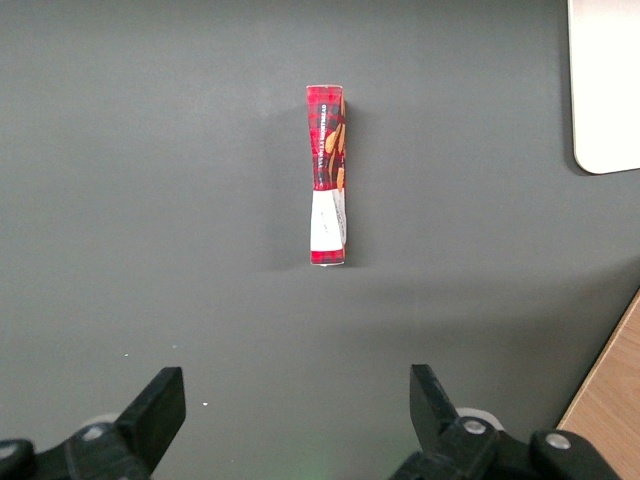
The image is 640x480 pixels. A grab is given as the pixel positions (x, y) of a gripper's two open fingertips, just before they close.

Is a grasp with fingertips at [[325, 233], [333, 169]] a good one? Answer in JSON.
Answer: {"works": false, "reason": "too_narrow"}

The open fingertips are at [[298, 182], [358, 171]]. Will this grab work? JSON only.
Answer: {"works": true}

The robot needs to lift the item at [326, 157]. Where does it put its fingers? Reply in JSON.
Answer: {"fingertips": [[307, 179], [348, 177]]}

